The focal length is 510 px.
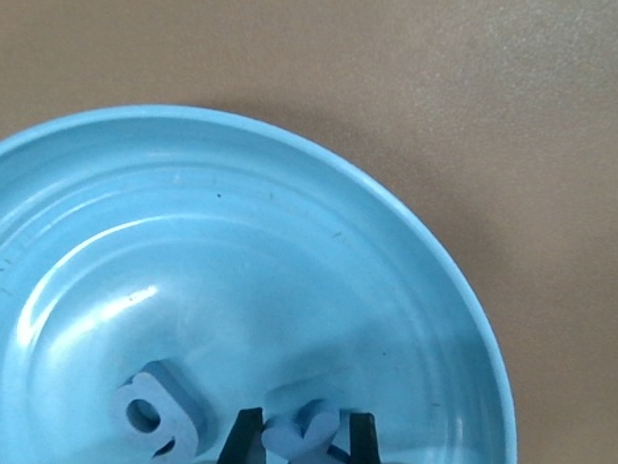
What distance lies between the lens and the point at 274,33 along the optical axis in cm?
15.8

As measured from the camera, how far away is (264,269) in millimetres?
160

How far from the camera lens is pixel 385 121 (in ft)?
0.514

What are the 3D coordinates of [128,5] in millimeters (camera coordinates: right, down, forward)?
(-55, -69, 162)

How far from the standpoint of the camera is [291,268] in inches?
6.23

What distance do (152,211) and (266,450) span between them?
8.4 centimetres

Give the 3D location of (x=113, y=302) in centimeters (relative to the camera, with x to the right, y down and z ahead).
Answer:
(-6.3, 2.3, 16.8)

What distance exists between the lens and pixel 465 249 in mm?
158

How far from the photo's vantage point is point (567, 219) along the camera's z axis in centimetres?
15.3

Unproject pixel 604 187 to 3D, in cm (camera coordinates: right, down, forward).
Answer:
(9.0, -1.4, 15.1)

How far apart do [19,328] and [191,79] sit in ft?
0.324

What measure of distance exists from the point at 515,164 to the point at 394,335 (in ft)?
0.211

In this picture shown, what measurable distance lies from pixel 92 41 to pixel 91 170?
0.042 metres

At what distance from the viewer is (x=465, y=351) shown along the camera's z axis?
5.81 inches

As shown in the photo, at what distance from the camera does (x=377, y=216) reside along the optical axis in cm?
14.7

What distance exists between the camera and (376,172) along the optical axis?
15.8 cm

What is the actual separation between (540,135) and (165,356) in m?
0.138

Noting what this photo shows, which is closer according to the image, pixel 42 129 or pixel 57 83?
pixel 42 129

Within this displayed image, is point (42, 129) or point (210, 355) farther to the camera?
point (210, 355)

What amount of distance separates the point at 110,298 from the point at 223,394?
0.158ft

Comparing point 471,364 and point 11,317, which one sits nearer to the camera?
point 471,364
